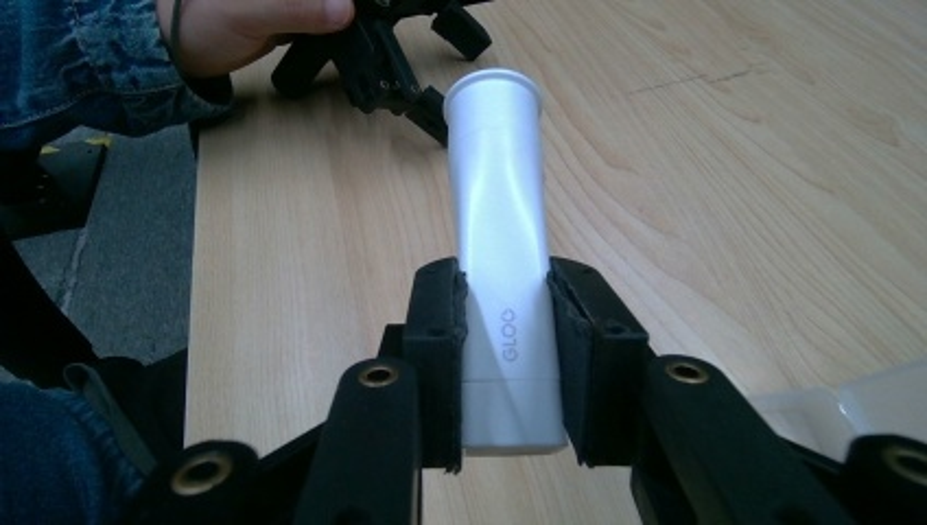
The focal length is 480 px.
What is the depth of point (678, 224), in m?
0.258
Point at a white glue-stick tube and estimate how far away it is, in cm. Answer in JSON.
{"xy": [512, 414], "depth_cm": 7.9}
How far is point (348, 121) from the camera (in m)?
0.318
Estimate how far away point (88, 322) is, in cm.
95.7
